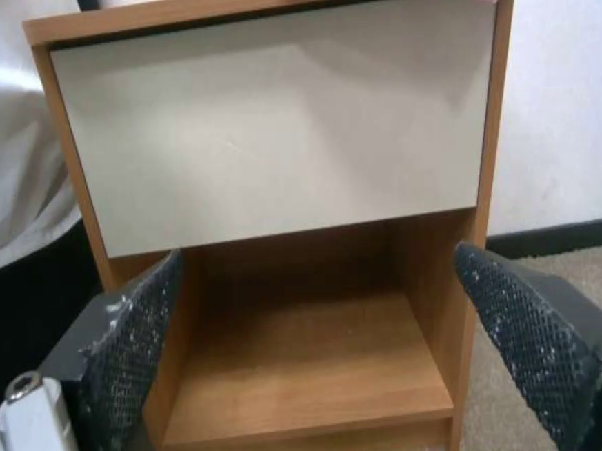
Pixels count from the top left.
If you measured from the camera, would the surface at [592, 56] or the surface at [97, 227] be closer?
the surface at [97, 227]
Need depth of the surface at [242, 317] from the camera.
0.594 meters
How far apart, point to point, are the surface at [169, 12] and the surface at [592, 56]?
0.735 meters
Please report the distance between the lens and the surface at [169, 12].
0.245 meters
